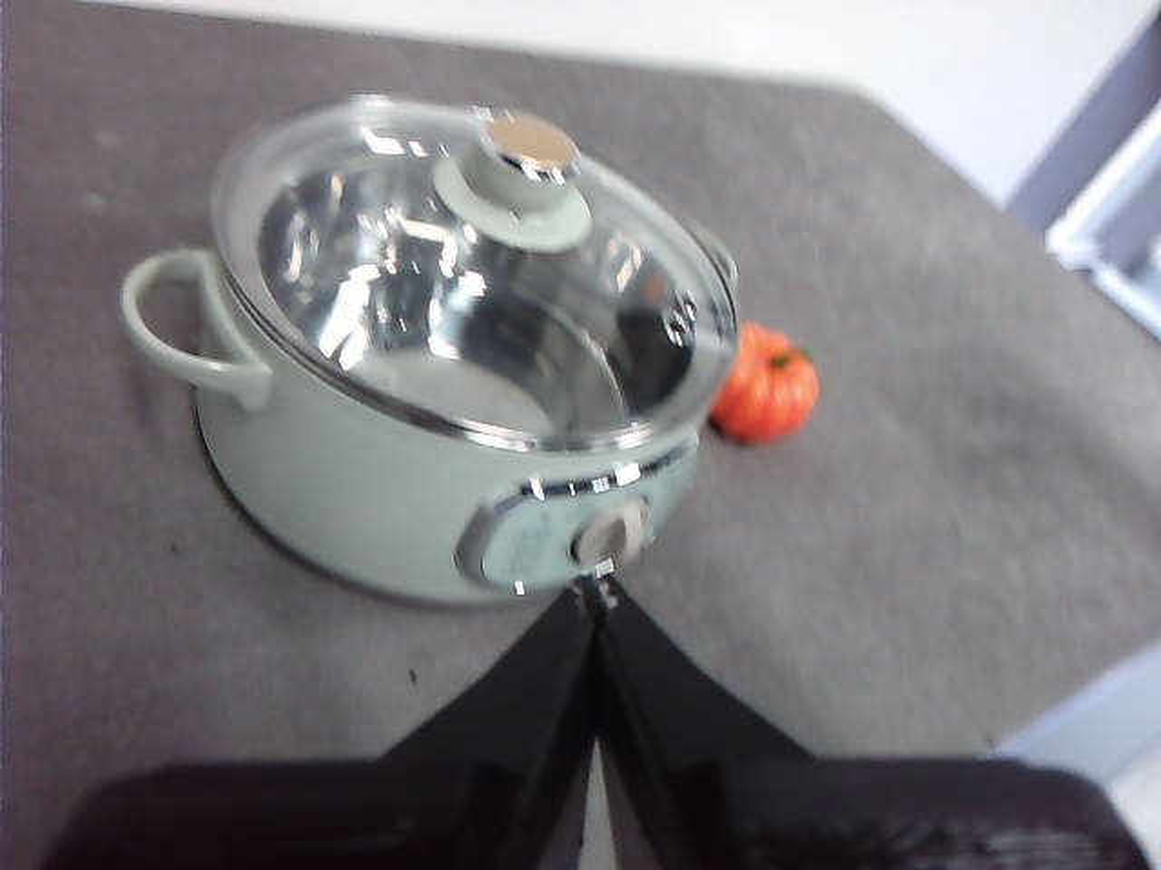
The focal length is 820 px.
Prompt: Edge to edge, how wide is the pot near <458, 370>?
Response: 9.4 inches

